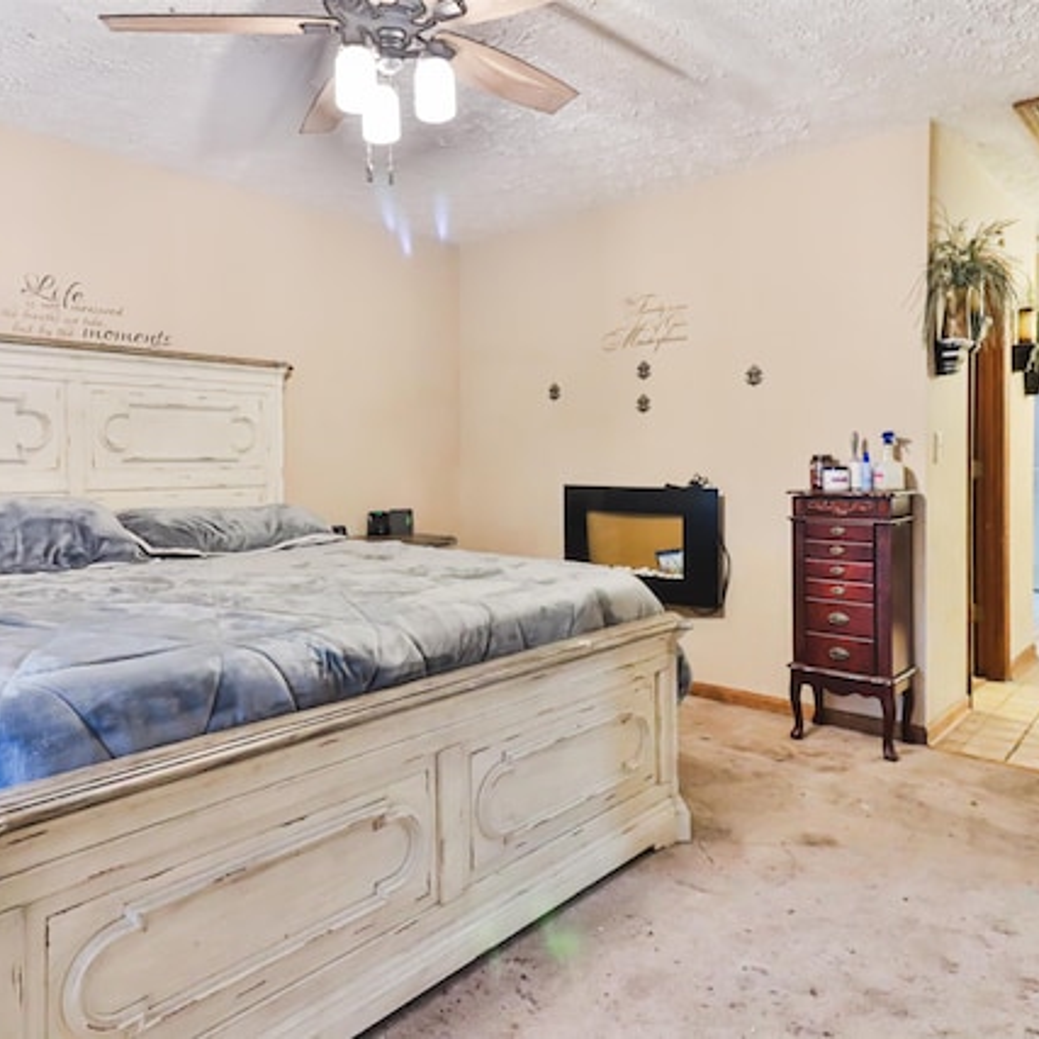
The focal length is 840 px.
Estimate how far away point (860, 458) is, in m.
3.346
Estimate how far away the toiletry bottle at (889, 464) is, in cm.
332.6
